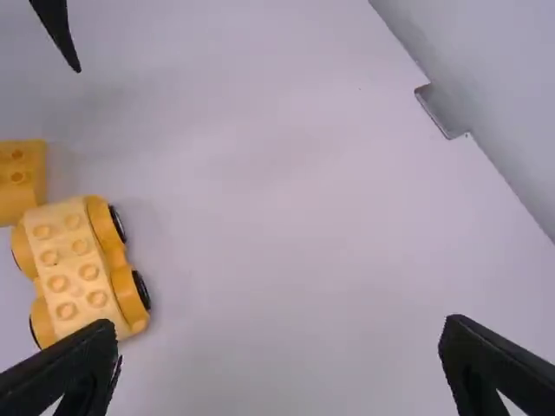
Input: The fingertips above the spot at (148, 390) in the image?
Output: Yes
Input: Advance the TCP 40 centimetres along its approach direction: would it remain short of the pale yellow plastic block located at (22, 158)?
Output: No
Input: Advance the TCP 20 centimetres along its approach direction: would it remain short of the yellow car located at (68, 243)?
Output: No
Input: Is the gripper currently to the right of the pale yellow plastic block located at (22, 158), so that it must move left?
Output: Yes
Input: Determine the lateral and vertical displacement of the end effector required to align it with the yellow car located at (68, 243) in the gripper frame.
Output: 12.3 centimetres to the left, then 2.9 centimetres down
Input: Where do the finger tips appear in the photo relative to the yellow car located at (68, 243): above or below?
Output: Below
